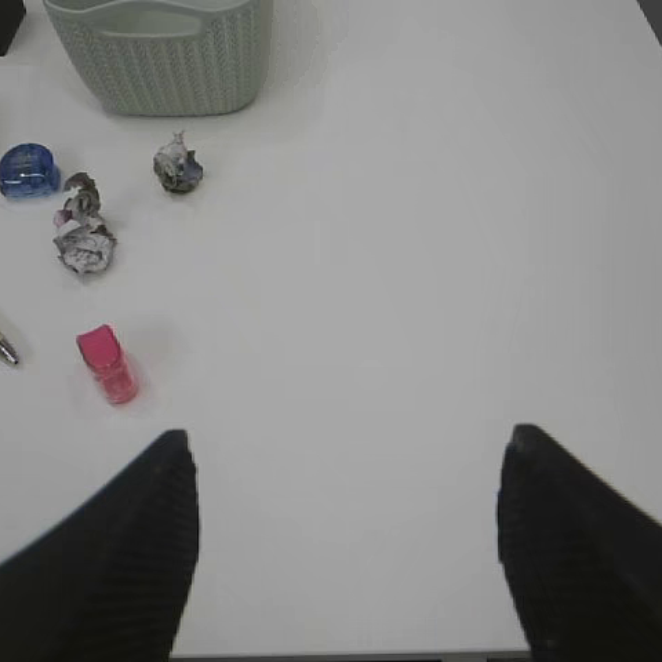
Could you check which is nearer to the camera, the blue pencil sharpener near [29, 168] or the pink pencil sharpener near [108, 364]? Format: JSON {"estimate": "pink pencil sharpener"}
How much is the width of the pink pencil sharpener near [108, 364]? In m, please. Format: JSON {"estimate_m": 0.02}
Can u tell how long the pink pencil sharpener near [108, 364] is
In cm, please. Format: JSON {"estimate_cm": 4}
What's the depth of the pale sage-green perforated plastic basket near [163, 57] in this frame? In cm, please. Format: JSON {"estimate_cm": 47}
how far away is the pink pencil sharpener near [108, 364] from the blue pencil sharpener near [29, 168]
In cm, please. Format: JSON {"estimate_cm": 19}
